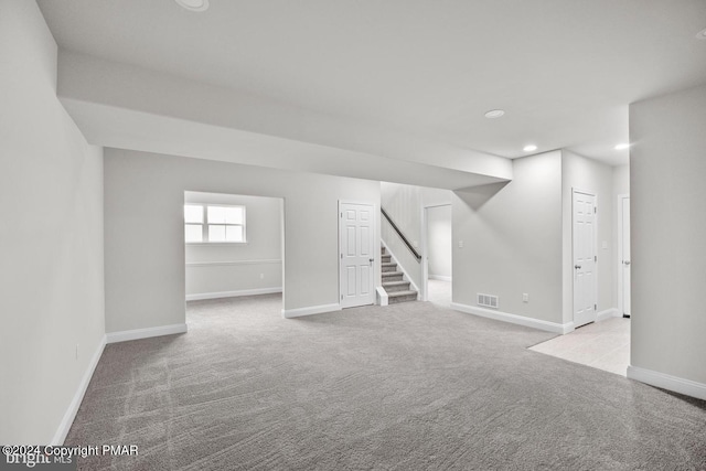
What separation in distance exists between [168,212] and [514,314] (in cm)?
542

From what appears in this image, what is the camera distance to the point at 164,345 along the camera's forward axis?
172 inches

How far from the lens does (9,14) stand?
1.53 metres

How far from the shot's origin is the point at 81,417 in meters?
2.60

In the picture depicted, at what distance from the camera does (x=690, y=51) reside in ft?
7.80

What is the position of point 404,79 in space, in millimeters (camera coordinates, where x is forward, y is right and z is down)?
(2824, 419, -1272)

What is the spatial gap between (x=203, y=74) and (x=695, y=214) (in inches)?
166

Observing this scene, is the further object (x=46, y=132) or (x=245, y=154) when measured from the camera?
(x=245, y=154)

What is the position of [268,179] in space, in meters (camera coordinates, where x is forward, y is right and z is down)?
(5.78, -1.41, -0.94)

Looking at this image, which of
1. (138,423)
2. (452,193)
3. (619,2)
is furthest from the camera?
(452,193)

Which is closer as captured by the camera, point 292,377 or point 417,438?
point 417,438

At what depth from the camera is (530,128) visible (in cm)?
397

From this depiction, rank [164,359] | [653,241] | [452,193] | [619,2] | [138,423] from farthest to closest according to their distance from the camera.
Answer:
[452,193]
[164,359]
[653,241]
[138,423]
[619,2]

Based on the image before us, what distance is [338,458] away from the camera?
2.11 m

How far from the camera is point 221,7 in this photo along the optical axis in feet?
6.38

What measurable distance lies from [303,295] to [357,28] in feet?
15.2

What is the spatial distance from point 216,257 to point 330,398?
6022mm

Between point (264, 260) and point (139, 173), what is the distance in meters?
4.31

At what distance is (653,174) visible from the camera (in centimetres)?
313

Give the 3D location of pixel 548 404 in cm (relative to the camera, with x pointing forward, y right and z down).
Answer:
(277, 157, 135)

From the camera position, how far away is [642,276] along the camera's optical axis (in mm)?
3203

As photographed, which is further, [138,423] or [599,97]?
[599,97]

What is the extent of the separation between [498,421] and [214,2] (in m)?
3.25
